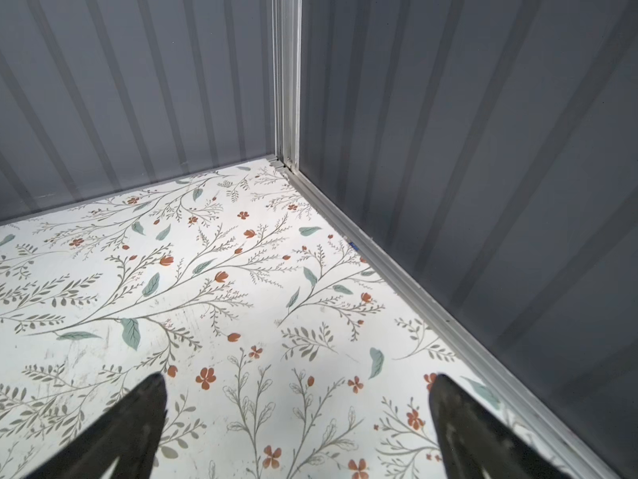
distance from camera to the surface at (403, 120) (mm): 319
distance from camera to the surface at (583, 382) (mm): 251
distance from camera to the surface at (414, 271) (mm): 375
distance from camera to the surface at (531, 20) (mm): 206
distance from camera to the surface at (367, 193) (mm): 407
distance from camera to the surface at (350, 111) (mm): 386
